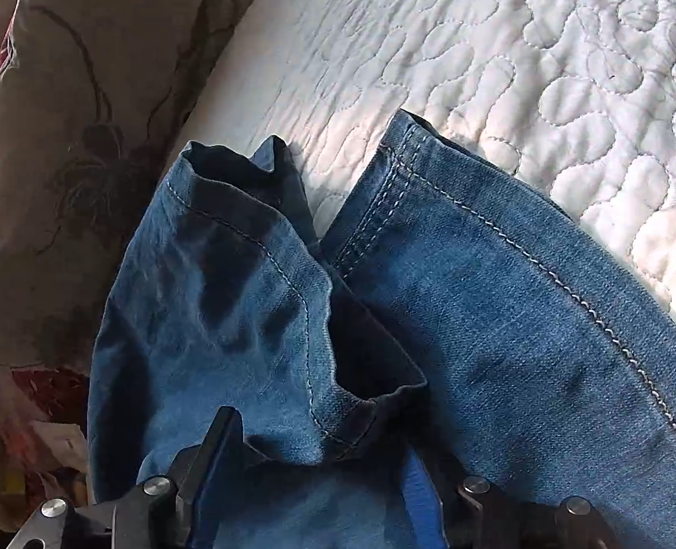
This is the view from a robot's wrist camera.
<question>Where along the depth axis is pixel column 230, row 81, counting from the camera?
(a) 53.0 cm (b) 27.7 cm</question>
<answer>b</answer>
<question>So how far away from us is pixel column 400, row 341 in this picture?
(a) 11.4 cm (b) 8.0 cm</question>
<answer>a</answer>
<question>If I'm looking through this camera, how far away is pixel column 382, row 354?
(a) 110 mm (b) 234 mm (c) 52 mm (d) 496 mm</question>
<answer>a</answer>
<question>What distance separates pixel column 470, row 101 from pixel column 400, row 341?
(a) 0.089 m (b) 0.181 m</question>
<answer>a</answer>
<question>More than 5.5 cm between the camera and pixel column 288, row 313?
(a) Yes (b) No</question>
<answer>a</answer>
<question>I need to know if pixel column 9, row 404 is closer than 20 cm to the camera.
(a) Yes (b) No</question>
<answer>b</answer>
